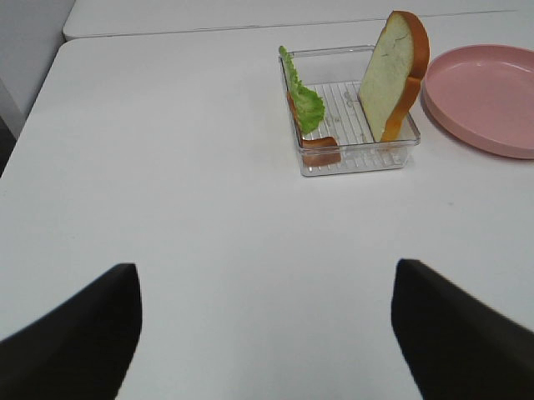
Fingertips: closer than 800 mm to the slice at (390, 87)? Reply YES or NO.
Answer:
YES
